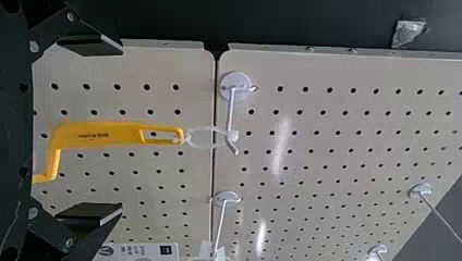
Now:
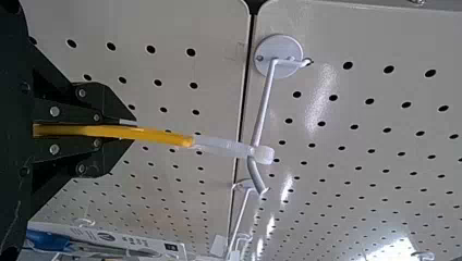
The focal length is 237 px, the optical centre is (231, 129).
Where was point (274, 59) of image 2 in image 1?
[232, 87]
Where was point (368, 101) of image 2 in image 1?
[299, 112]
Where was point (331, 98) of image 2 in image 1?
[275, 112]
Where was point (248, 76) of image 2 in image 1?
[216, 102]
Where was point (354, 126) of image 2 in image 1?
[294, 132]
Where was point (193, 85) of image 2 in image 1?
[177, 111]
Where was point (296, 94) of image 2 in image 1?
[251, 111]
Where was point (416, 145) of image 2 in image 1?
[339, 142]
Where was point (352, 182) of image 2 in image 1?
[304, 181]
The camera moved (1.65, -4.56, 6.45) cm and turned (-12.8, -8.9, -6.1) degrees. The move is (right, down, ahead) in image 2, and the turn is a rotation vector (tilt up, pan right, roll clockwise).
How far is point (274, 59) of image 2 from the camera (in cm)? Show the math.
In image 1: (232, 87)
Lens distortion: small
Without the rotation = (232, 87) rotated by (12.8, 8.9, 6.1) degrees = (278, 30)
Shift in y = 30 - 59 = -29 px
Pixels from centre = 30 - 129 = -99 px
Depth = (focal length * move down - pixels from centre * move ahead) / shift = (237 * (-4.56) - (-99) * 6.45) / (-29) = (-1080.72 - (-638.55)) / (-29) = -442.17 / (-29) = 15.2 cm
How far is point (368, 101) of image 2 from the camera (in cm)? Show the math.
In image 1: (299, 112)
Lens distortion: small
Without the rotation = (299, 112) rotated by (12.8, 8.9, 6.1) degrees = (349, 65)
Shift in y = 65 - 101 = -36 px
Pixels from centre = 65 - 129 = -64 px
Depth = (focal length * move down - pixels from centre * move ahead) / shift = (237 * (-4.56) - (-64) * 6.45) / (-36) = (-1080.72 - (-412.8)) / (-36) = -667.92 / (-36) = 18.6 cm
